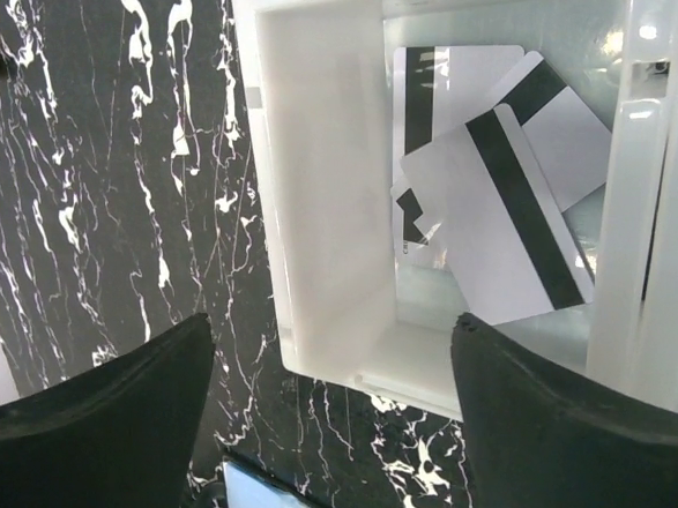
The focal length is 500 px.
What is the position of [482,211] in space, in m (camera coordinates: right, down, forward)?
(0.060, -0.018, 0.211)

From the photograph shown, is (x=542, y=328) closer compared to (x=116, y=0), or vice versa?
(x=542, y=328)

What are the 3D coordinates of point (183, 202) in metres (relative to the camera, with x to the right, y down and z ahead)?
(-0.104, -0.034, 0.332)

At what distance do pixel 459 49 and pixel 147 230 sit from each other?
0.262 metres

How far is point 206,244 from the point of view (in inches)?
13.09

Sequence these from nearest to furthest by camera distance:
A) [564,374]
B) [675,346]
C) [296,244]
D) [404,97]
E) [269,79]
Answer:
[564,374]
[675,346]
[269,79]
[296,244]
[404,97]

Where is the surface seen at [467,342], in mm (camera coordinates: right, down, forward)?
(33, 23, 130)

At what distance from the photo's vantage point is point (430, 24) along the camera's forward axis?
0.199 m

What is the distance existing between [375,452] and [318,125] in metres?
0.213

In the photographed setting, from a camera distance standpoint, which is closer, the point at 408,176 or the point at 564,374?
the point at 564,374

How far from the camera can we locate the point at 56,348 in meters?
0.550

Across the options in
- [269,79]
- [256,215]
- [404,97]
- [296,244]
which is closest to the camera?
[269,79]

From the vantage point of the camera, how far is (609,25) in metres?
0.165

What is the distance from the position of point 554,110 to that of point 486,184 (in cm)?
3.8

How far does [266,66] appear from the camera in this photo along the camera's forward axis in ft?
0.526

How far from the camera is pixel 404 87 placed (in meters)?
0.213

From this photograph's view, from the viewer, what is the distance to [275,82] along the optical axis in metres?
0.164

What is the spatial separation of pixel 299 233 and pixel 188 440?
0.287 feet

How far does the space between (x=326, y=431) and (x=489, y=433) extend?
0.237 metres

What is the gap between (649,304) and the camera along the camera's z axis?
11.7cm

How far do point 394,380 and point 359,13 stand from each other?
0.153m

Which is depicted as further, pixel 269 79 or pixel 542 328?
pixel 542 328

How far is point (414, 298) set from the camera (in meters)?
0.249
